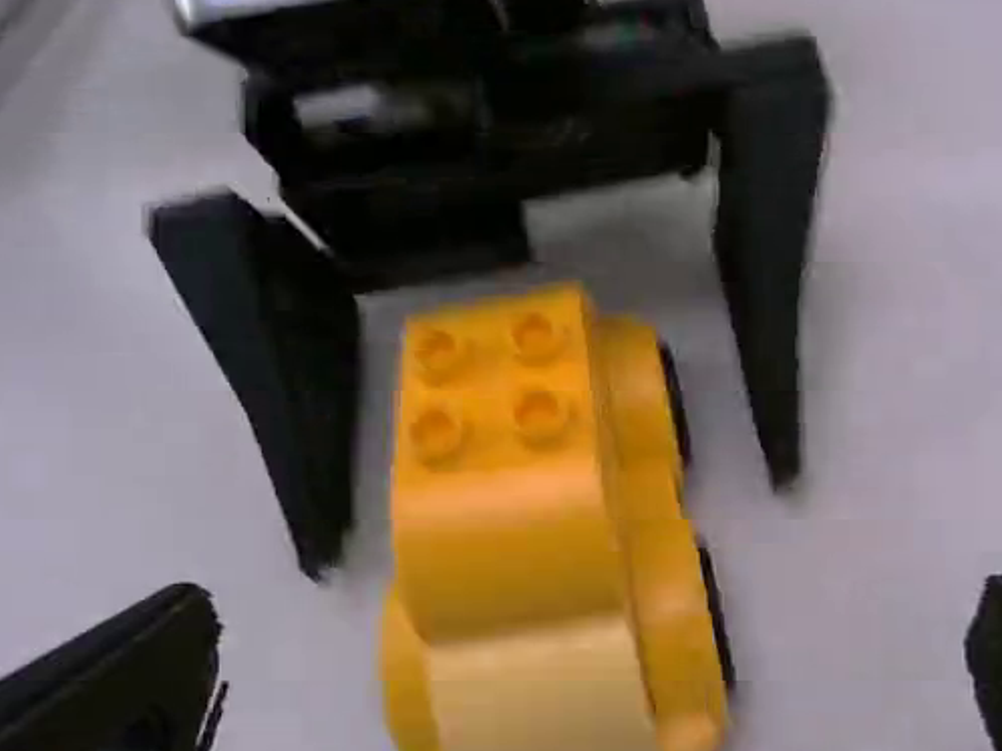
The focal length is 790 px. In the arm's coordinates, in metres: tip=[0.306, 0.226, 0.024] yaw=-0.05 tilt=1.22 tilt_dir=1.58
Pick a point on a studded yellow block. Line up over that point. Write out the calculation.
Studded yellow block: at (554, 659)
Going straight down, the gripper lands at: (636, 709)
Offset right in the picture ~ -0.011 m
Offset up in the picture ~ 0.006 m
Picture right, in the arm's axes = (cos(yaw), sin(yaw)) = (cos(-0.05), sin(-0.05)) = (0.999, -0.050)
Picture up, in the arm's axes = (-sin(yaw), cos(yaw)) = (0.050, 0.999)
Move = offset right * picture right + offset up * picture up = -0.011 * (0.999, -0.050) + 0.006 * (0.050, 0.999) = (-0.011, 0.007) m
Target = tip + move = (0.306, 0.226) + (-0.011, 0.007) = (0.295, 0.233) m
Distance to move = sqrt((-0.011)**2 + 0.007**2) = 0.013 m
Lined up before the move (within 0.02 m)? 0.013 < 0.02, so yes
